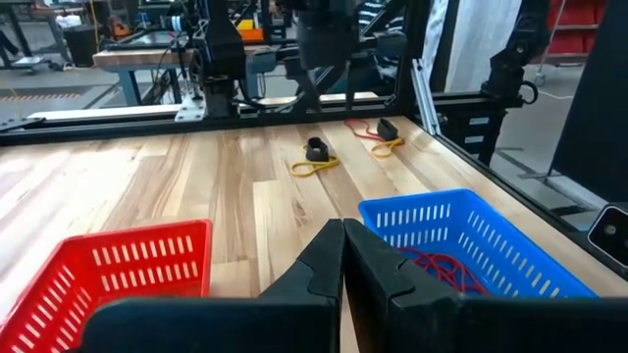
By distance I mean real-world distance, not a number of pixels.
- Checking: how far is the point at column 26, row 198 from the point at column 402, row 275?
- Roughly 19.6 in in a straight line.
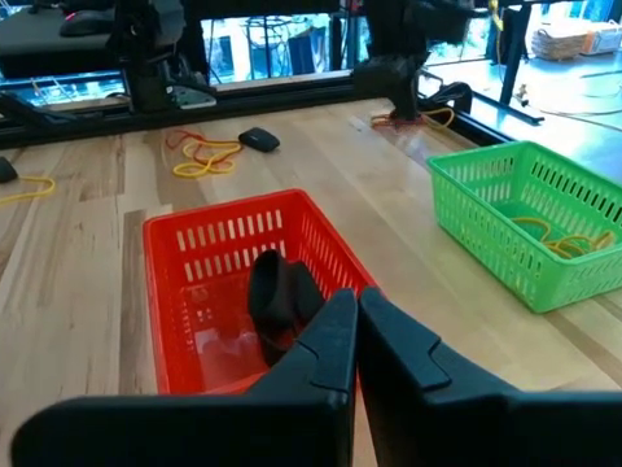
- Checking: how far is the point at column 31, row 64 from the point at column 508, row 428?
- Roughly 38.6 in in a straight line.
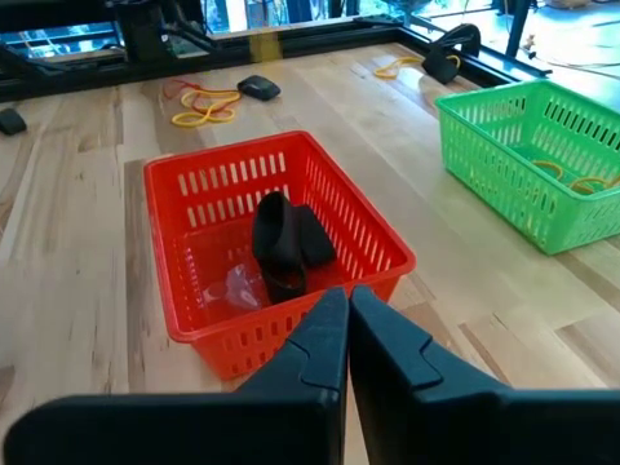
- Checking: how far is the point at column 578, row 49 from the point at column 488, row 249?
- Roughly 146.2 in in a straight line.
